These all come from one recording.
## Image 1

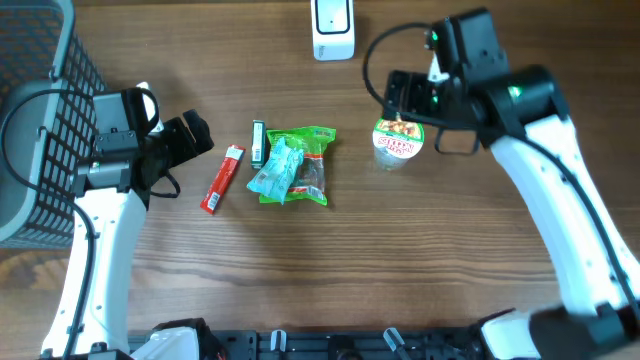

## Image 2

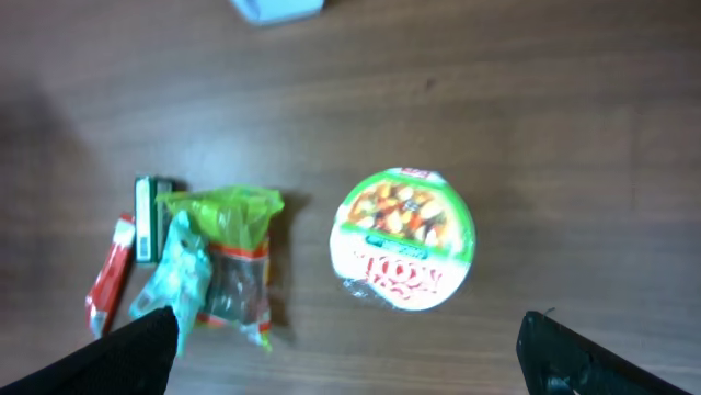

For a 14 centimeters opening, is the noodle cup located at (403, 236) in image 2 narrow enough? yes
